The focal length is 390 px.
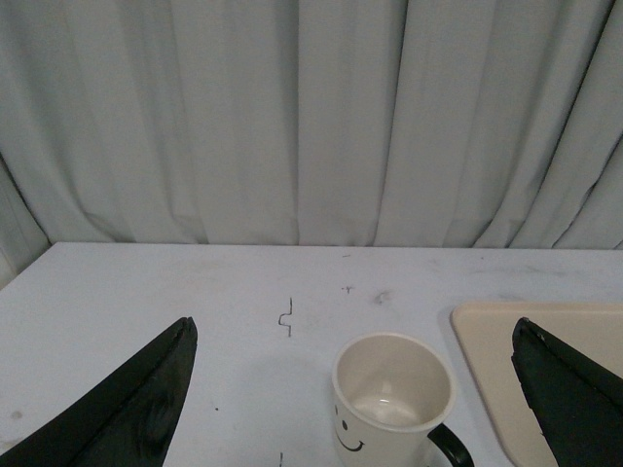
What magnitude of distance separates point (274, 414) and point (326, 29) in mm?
402

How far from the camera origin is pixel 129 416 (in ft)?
0.230

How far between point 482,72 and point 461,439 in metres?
0.394

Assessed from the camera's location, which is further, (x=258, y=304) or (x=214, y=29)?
(x=258, y=304)

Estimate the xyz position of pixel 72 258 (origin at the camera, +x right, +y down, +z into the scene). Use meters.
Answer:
(-0.364, 0.029, 0.589)

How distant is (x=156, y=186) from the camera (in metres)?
0.542

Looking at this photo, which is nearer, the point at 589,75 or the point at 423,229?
the point at 589,75

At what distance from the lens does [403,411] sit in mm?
370

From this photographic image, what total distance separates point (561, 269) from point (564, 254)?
4.6 cm

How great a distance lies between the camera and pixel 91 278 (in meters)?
0.546

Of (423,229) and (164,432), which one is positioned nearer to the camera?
(164,432)

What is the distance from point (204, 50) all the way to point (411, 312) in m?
0.396

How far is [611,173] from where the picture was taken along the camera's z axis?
521 mm

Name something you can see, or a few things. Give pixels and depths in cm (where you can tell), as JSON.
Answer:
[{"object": "plate", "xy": [486, 360]}, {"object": "mug", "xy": [390, 400], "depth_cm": 37.8}]

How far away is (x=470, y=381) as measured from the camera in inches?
15.67

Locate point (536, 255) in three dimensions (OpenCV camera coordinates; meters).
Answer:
(0.350, 0.025, 0.599)

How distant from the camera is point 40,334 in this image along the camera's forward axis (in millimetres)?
456

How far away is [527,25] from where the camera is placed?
43.1 cm
